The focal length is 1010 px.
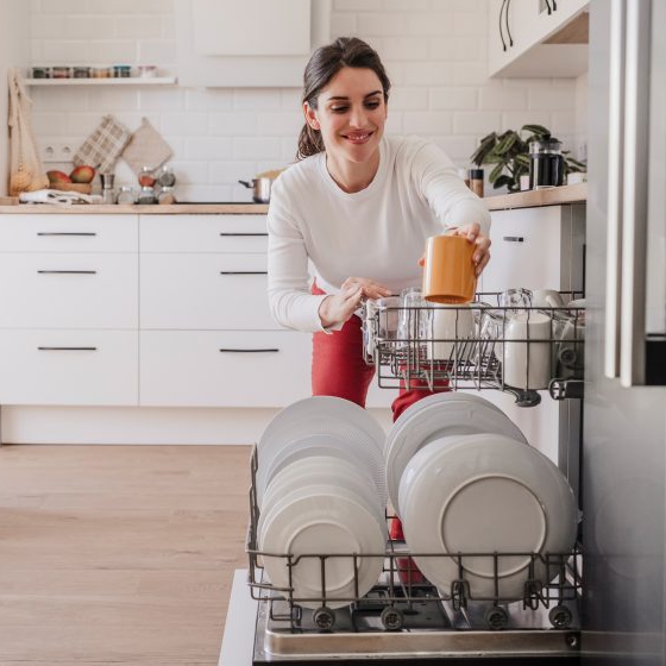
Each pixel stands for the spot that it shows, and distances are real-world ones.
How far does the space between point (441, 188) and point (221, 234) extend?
1.94 m

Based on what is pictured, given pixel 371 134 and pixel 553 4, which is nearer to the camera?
pixel 371 134

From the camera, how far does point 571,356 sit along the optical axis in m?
1.42

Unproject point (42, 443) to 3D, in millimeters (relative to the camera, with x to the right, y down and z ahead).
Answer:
(-1162, 439, 4025)

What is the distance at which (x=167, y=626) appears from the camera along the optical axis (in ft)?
6.79

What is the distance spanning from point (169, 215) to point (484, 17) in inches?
68.6

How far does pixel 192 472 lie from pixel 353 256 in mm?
1529

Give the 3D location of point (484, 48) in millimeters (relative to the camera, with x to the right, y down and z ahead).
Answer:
(681, -1279, 4532)

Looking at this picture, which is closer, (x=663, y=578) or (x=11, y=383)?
(x=663, y=578)

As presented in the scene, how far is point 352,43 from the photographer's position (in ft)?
6.93

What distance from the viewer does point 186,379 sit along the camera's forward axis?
13.0 feet

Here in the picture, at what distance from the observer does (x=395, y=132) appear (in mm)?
4565

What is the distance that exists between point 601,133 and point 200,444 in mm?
3027

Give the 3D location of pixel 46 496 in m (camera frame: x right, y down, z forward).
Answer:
(-0.90, 0.51, 3.17)

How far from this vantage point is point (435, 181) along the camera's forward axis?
2122 mm

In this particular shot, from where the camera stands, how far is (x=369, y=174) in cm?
222

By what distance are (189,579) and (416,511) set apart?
1136 millimetres

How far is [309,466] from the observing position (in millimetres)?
1462

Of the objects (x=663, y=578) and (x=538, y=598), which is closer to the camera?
(x=663, y=578)

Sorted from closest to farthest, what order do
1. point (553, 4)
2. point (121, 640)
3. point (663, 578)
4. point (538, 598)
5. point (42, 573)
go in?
point (663, 578), point (538, 598), point (121, 640), point (42, 573), point (553, 4)

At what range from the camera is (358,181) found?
7.23 ft

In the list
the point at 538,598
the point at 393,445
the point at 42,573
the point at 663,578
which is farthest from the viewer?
the point at 42,573

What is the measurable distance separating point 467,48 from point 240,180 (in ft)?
3.87
